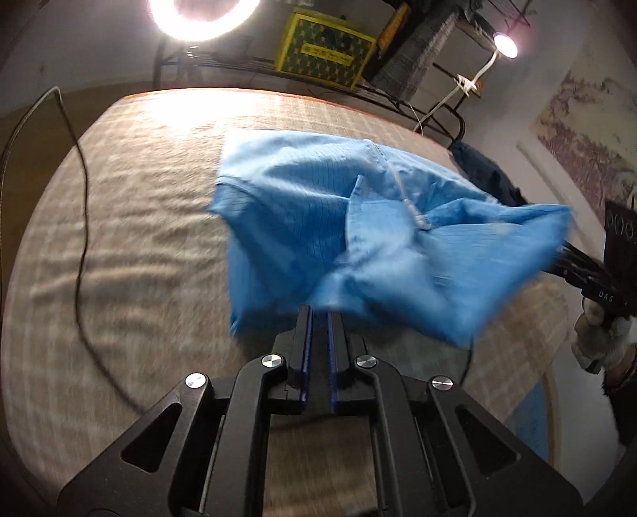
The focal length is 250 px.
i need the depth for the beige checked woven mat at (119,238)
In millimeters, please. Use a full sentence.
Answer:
The z-distance from the camera to the beige checked woven mat at (119,238) is 181 millimeters.
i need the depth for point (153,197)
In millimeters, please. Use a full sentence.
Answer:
The z-distance from the camera to point (153,197) is 218 millimeters.
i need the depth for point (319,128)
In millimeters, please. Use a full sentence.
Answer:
The z-distance from the camera to point (319,128) is 393 millimeters.
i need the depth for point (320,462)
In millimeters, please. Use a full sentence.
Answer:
The z-distance from the camera to point (320,462) is 140 millimeters.
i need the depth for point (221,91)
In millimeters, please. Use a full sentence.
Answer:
The z-distance from the camera to point (221,91) is 388 millimeters.
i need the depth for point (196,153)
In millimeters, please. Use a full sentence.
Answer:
The z-distance from the camera to point (196,153) is 274 millimeters.
